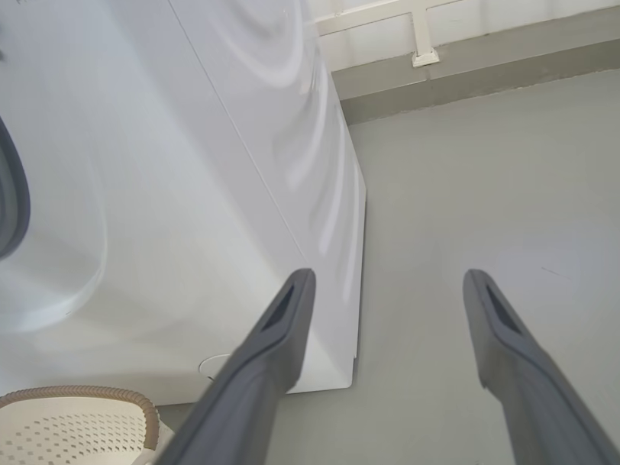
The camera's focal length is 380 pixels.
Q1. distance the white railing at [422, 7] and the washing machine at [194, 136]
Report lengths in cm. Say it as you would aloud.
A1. eighty-two centimetres

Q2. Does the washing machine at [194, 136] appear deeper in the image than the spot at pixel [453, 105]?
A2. no

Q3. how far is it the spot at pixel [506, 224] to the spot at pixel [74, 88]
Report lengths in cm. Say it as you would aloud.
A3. fifty-four centimetres

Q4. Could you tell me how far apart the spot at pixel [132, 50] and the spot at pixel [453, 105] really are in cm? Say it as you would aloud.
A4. seventy-nine centimetres

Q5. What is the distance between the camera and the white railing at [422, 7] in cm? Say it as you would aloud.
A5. eighty-three centimetres

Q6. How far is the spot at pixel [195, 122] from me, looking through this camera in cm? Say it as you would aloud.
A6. twenty-four centimetres

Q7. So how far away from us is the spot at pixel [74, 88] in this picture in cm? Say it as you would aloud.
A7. twenty-two centimetres

